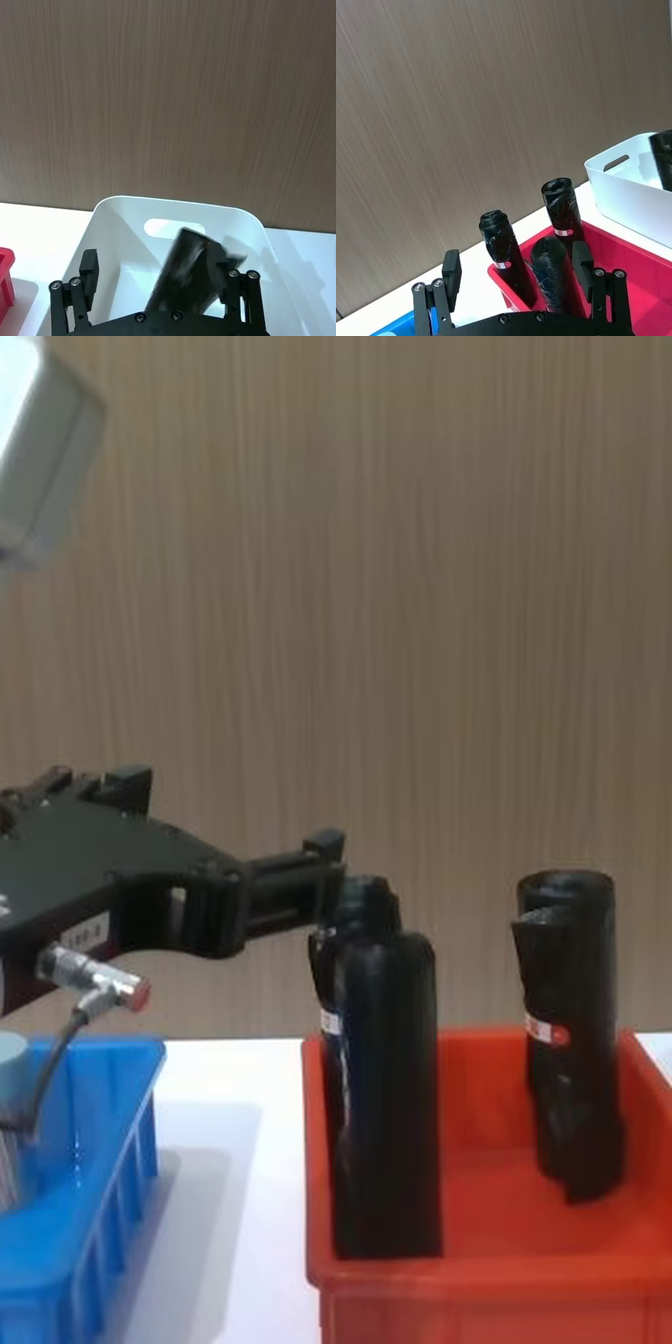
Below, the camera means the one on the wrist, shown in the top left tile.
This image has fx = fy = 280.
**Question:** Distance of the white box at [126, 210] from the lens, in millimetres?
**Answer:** 348 millimetres from the camera.

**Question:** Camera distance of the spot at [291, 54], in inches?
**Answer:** The spot at [291, 54] sits about 14.6 inches away.

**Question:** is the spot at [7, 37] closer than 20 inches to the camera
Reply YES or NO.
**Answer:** YES

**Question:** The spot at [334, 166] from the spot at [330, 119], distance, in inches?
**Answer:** Around 3.2 inches, point to point.

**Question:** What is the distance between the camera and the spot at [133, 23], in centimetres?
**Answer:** The spot at [133, 23] sits about 35.2 centimetres away.

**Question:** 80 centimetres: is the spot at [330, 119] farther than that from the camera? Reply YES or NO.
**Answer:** NO

